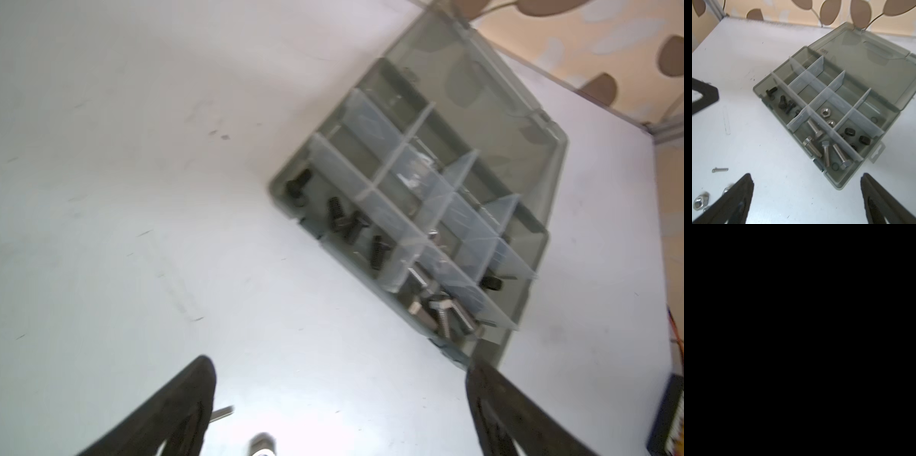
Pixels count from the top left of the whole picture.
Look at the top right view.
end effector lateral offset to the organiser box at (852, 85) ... right by 12.3 centimetres
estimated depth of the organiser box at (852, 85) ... 33.2 centimetres
